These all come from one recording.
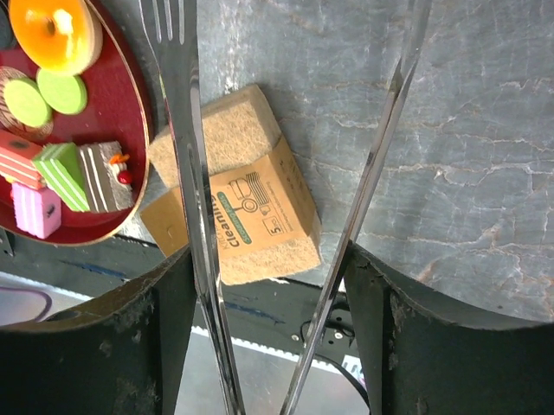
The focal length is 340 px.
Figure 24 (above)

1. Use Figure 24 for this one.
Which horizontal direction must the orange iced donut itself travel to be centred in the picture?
right
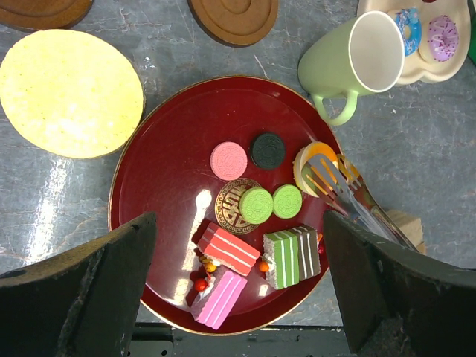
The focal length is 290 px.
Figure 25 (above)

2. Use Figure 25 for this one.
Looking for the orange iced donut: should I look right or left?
right
